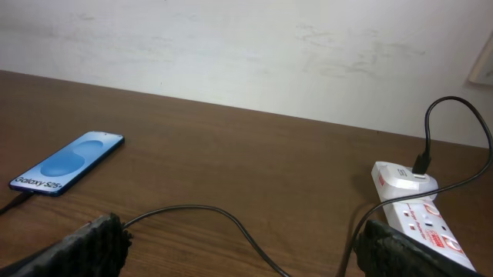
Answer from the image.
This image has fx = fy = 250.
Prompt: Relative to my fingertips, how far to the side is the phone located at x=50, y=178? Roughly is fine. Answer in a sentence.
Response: Measured sideways from the fingers, the position of the phone is 271 mm to the left.

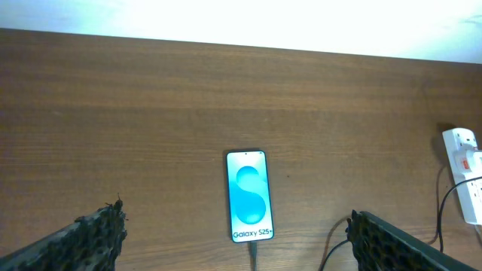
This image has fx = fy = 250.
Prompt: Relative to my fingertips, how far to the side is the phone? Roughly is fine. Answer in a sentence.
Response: Measured sideways from the fingers, the position of the phone is 14 mm to the right.

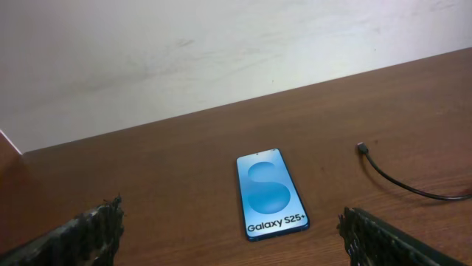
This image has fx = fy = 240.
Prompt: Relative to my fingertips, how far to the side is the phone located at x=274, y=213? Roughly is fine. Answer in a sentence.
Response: Measured sideways from the fingers, the position of the phone is 48 mm to the right.

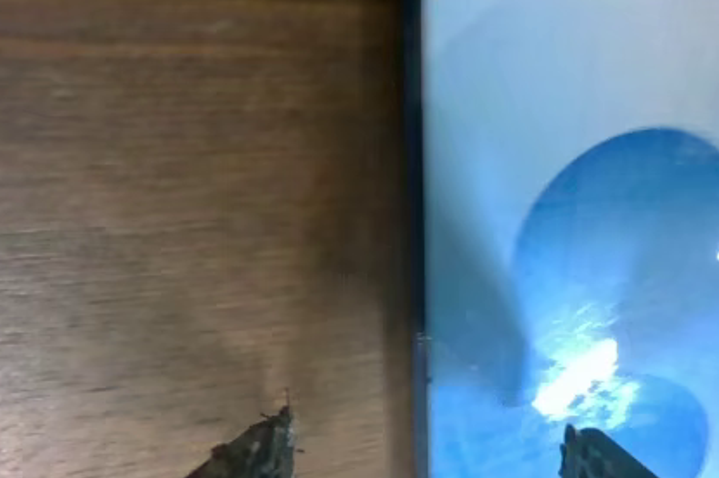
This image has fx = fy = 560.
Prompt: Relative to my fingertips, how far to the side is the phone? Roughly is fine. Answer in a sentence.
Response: Measured sideways from the fingers, the position of the phone is 30 mm to the right.

